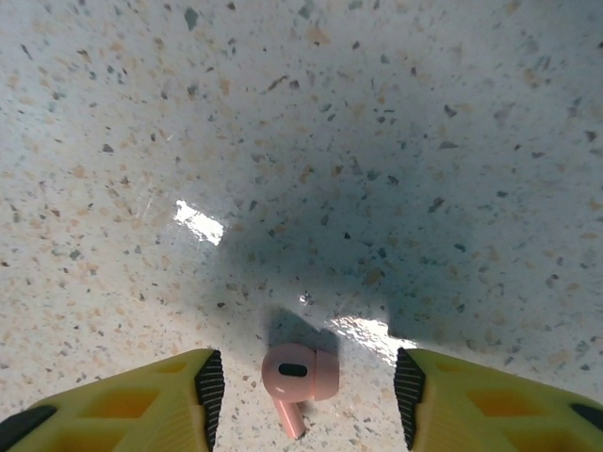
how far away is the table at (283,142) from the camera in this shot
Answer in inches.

That's 3.6 inches.

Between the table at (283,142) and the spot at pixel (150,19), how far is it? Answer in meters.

Best guess: 0.043 meters.

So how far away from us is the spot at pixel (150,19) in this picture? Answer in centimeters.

8.7 centimeters, roughly.

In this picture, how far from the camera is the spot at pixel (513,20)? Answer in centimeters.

7.6 centimeters.

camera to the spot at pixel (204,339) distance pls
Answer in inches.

I'd estimate 4.4 inches.

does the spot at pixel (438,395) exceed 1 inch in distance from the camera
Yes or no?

yes

